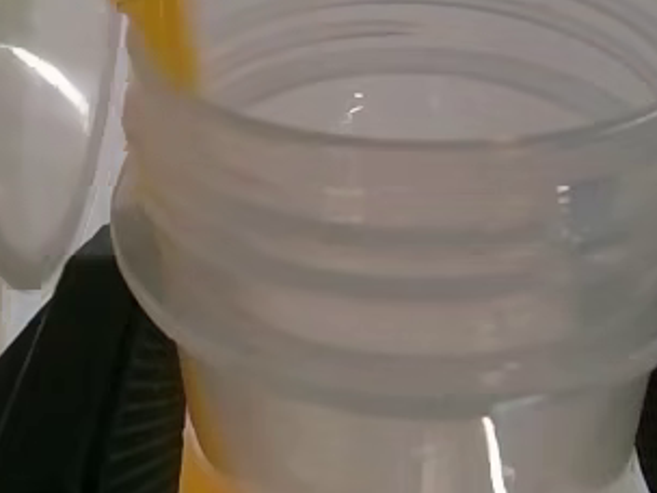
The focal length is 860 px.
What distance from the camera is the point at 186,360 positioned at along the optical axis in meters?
0.074

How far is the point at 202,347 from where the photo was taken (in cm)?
7.1

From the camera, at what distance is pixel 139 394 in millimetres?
68

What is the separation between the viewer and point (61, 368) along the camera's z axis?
0.218ft

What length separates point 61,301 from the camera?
71 mm

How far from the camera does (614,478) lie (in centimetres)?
8.8

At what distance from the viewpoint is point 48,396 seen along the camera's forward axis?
6.5 cm
